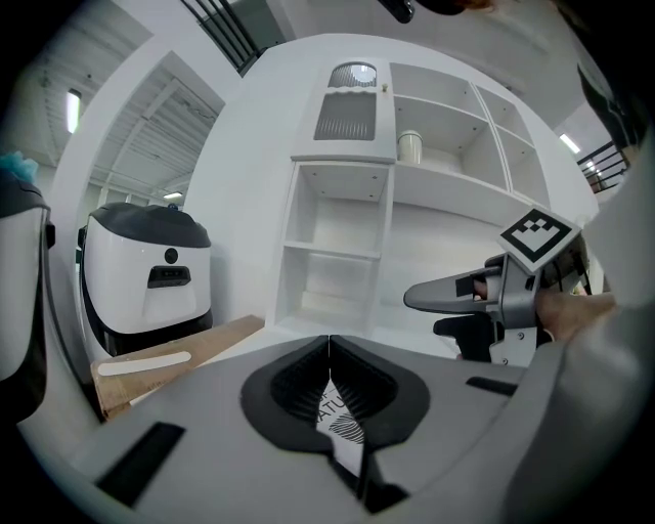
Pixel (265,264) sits 0.72 m from the camera.
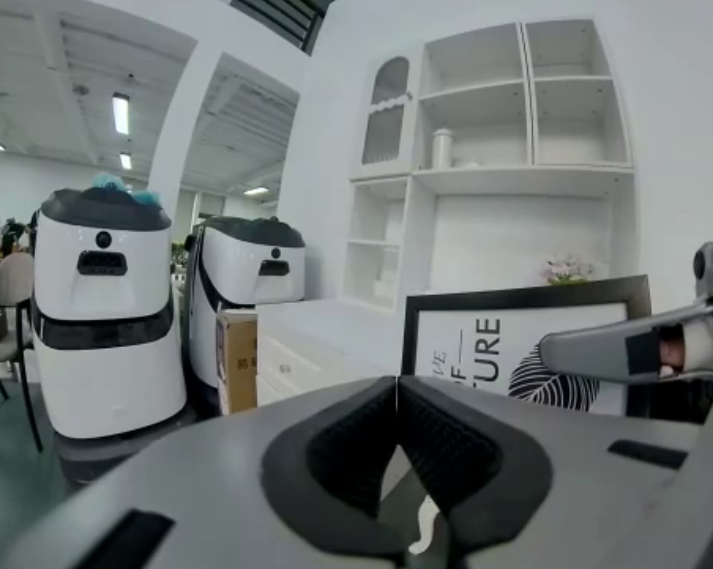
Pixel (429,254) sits 0.96 m from the camera.
